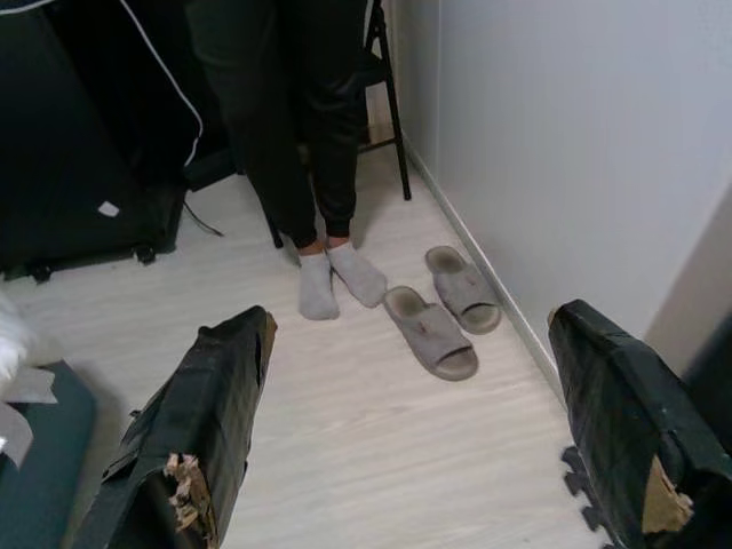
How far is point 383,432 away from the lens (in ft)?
2.924

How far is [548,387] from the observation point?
92.1 cm

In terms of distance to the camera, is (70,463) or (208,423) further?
(70,463)

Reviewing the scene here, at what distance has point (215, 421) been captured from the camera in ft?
0.227

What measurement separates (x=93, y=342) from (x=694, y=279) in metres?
1.199

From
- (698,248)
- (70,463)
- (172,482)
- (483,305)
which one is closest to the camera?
(172,482)

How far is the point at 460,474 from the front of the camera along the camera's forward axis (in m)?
0.822

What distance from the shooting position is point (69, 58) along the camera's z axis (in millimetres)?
929

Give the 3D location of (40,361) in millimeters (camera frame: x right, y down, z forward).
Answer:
(-493, 143, 699)

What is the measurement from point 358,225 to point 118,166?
24.72 inches

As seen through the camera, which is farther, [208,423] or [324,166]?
[324,166]

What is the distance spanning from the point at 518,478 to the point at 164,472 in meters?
0.869

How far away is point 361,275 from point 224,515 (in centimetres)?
107.0

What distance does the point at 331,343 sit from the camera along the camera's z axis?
105.4 cm

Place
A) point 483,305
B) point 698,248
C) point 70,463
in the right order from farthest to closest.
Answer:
point 483,305 > point 70,463 > point 698,248

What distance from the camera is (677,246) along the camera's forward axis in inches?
20.48

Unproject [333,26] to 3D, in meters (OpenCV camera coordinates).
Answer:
(-0.060, -0.422, 0.815)

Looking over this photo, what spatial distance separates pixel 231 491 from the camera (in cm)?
7.6

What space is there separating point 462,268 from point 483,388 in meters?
0.312

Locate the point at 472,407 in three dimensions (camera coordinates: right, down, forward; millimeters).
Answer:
(207, 275, 910)

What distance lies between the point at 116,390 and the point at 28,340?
380 millimetres

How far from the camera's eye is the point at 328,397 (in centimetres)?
95.7

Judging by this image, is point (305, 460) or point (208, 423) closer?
point (208, 423)
